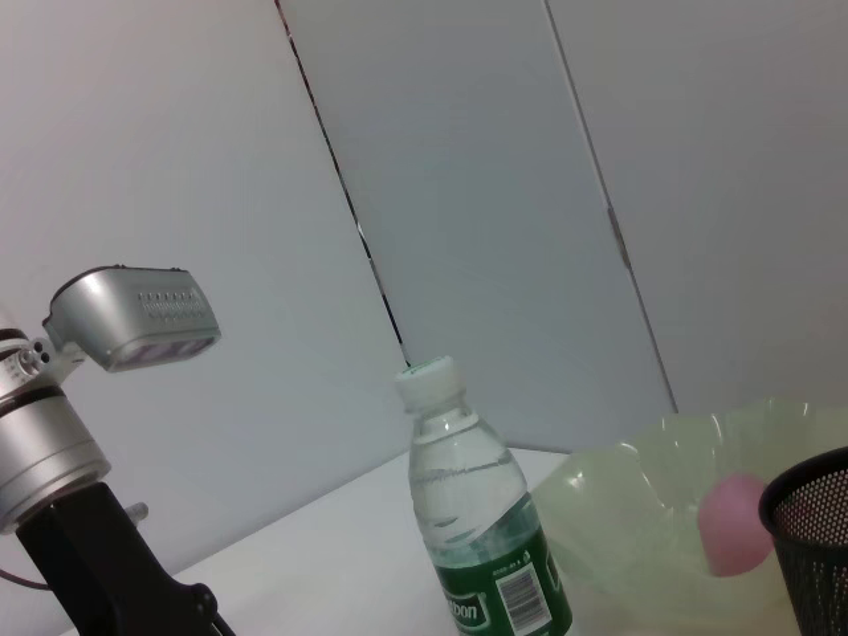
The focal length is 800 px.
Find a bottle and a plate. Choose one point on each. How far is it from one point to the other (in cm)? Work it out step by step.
Bottle: at (484, 530), depth ≈ 39.4 cm
Plate: at (635, 502), depth ≈ 53.4 cm
Gap across the image ≈ 11.0 cm
Depth gap = 53.4 − 39.4 = 14.0 cm
Total distance = √(gap across the image² + depth gap²) = √(11.0² + 14.0²) = 17.8 cm
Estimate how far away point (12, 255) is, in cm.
76.5
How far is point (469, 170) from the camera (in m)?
0.719
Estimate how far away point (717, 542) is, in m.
0.439
